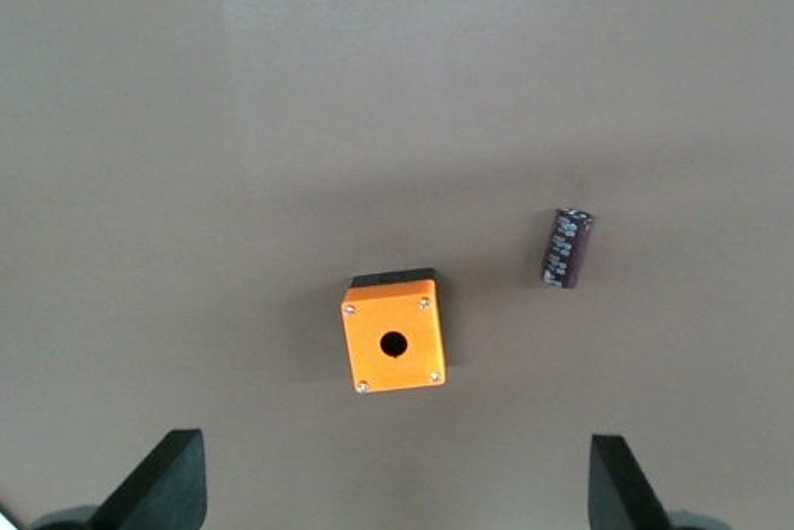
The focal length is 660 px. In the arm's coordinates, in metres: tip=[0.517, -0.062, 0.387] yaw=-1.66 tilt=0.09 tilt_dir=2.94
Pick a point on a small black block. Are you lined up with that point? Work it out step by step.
Small black block: at (567, 247)
Spot straight below the gripper: (434, 185)
Offset right in the image ≈ 0.108 m
Offset up in the image ≈ -0.049 m
Image right, in the arm's axes = (cos(yaw), sin(yaw)) = (cos(-1.66), sin(-1.66)) = (-0.089, -0.996)
Image up, in the arm's axes = (-sin(yaw), cos(yaw)) = (0.996, -0.089)
Move = offset right × image right + offset up × image up = 0.108 × (-0.089, -0.996) + (-0.049) × (0.996, -0.089) = (-0.058, -0.103) m
Target = tip + move = (0.517, -0.062) + (-0.058, -0.103) = (0.459, -0.165) m
Distance to move = √((-0.058)² + (-0.103)²) = 0.118 m
Lined up (within 0.02 m)? 0.118 ≥ 0.02, so no
